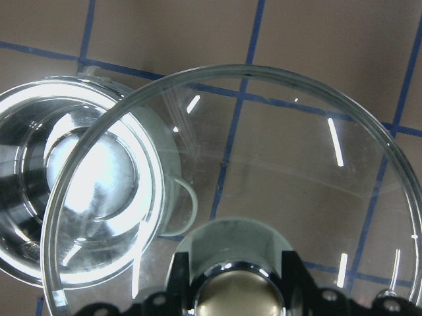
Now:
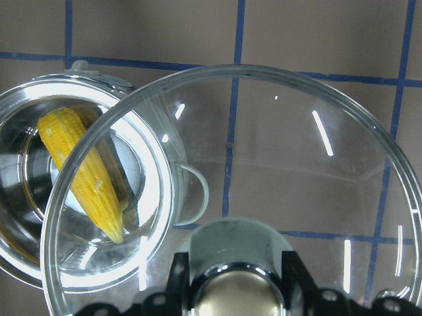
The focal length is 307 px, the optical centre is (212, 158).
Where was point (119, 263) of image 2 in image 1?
[101, 266]
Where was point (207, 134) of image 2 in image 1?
[204, 151]
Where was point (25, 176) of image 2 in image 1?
[21, 168]
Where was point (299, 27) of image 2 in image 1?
[305, 63]
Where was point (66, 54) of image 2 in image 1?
[81, 55]
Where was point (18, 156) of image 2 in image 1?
[18, 148]
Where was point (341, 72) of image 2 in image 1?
hidden
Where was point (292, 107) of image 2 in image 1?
[289, 137]
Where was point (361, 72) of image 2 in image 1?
hidden
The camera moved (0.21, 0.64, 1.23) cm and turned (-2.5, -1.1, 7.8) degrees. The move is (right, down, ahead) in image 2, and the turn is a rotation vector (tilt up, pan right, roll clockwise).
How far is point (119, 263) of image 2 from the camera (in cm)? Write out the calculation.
Same point in image 1: (101, 266)
Lens distortion: small
Without the rotation = (101, 266) rotated by (2.5, 1.1, -7.8) degrees = (124, 264)
Parallax in x = 124 - 119 = 5 px, too small to triangulate
Depth ≈ 35.8 cm
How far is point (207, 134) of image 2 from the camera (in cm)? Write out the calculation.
Same point in image 1: (204, 151)
Lens distortion: small
Without the rotation = (204, 151) rotated by (2.5, 1.1, -7.8) degrees = (208, 138)
Parallax in y = 138 - 134 = 4 px, too small to triangulate
Depth ≈ 45.2 cm
